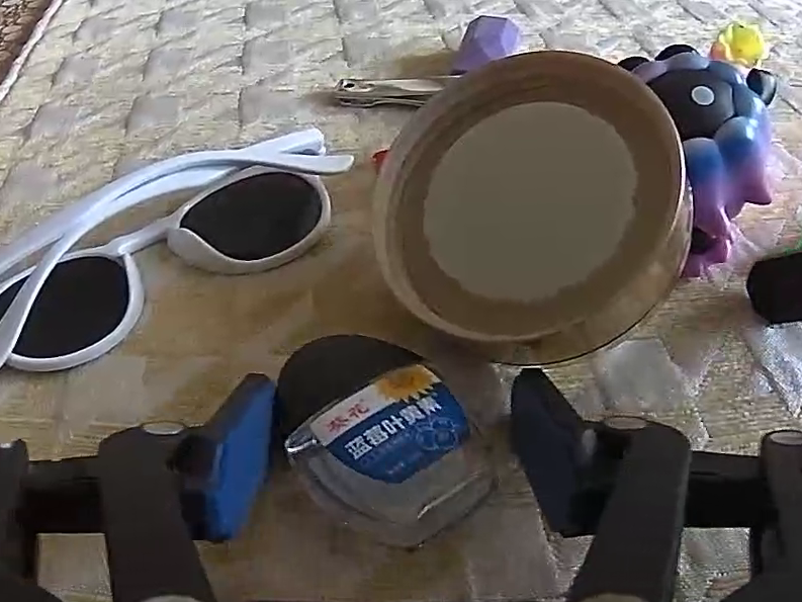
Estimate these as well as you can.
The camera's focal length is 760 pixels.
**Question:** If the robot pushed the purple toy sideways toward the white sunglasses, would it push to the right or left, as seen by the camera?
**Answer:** Left

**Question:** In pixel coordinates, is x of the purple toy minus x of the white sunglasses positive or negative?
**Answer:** Positive

